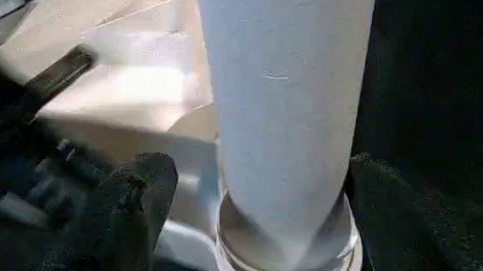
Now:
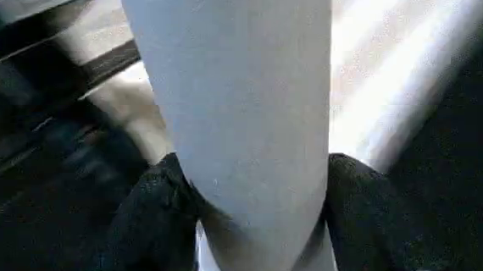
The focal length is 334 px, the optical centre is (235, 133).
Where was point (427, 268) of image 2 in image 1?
on the gripper
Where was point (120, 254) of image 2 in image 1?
on the gripper
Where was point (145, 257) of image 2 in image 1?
on the gripper
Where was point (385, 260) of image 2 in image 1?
on the gripper
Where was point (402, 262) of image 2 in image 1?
on the gripper
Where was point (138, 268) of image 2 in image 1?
on the gripper
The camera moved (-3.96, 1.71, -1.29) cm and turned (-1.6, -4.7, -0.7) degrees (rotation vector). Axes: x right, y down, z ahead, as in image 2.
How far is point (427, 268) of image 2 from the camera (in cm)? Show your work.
Match in image 1: it moves with the camera, so can't triangulate
Depth ≈ 6.1 cm
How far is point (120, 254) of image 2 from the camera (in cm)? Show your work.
Match in image 1: it moves with the camera, so can't triangulate
Depth ≈ 6.8 cm
